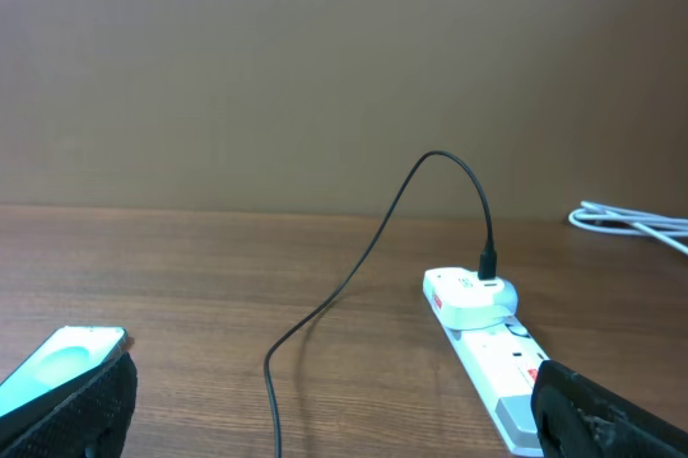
<question>Where does the phone sit, left or right, with respect to the gripper?</question>
<answer>left</answer>
<question>Tell me whether the jaws would still fall short of the phone once pushed 100mm along their axis. Answer yes or no.</question>
<answer>Yes.</answer>
